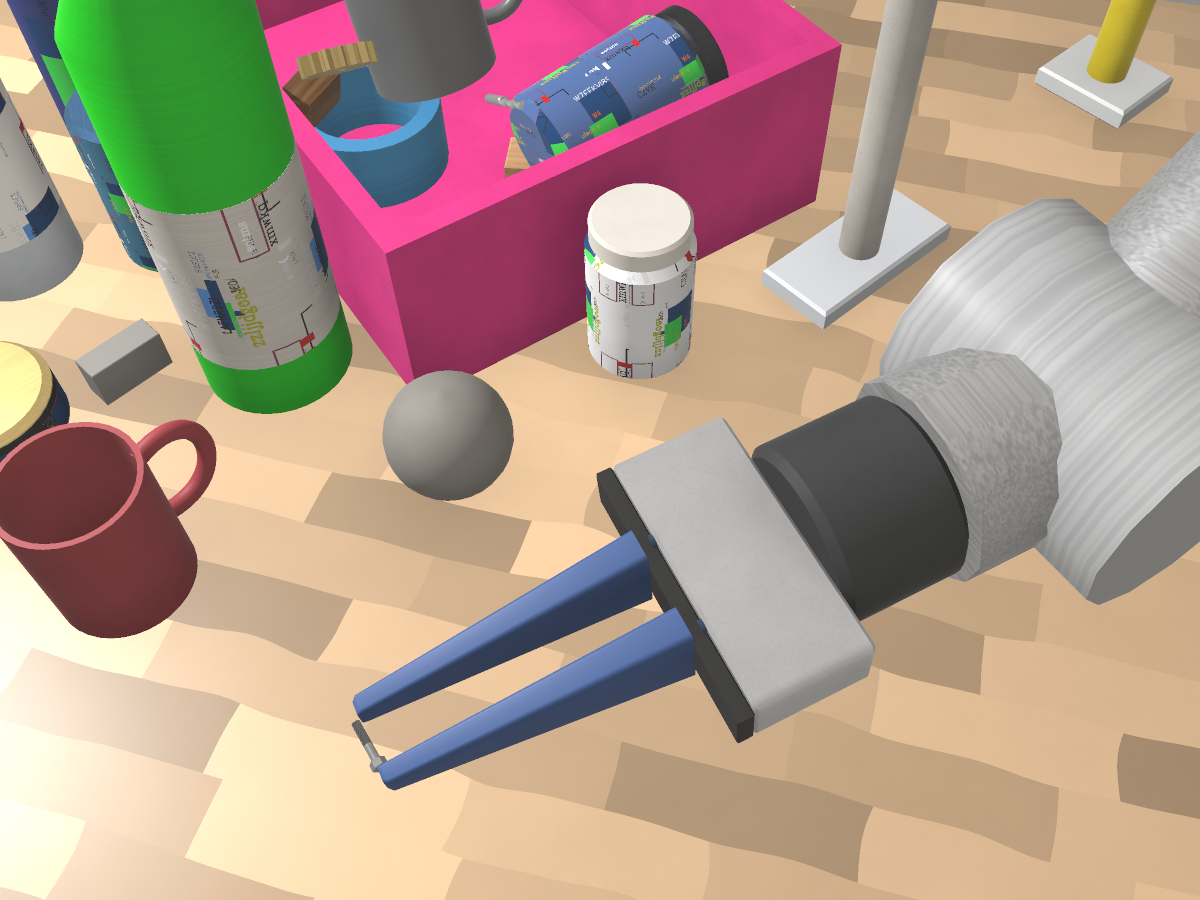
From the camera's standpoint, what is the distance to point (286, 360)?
2.159 feet

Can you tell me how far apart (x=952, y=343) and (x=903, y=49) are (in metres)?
0.277

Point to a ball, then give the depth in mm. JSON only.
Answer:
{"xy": [448, 435], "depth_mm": 599}

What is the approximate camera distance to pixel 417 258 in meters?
0.611

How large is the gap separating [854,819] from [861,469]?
9.52 inches

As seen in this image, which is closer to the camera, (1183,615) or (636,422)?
(1183,615)

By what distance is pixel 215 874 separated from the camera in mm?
534

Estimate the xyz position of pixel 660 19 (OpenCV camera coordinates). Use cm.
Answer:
(3.7, -26.0, 71.6)

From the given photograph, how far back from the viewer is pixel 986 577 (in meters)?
0.616

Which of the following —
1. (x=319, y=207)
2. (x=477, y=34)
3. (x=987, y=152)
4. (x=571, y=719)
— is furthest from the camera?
(x=987, y=152)

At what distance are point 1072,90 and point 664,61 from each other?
0.321 metres

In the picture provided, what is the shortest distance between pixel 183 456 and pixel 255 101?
22.3cm

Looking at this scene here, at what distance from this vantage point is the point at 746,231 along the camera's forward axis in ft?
2.511

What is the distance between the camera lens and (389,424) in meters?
0.614

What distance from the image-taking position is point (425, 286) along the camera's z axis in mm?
629

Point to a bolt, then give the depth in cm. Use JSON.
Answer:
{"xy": [368, 746], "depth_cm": 36.7}

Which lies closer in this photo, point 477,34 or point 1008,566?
point 1008,566

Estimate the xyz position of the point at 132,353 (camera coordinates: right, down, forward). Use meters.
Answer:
(-0.271, -0.056, 0.686)

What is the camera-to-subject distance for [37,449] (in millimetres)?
576
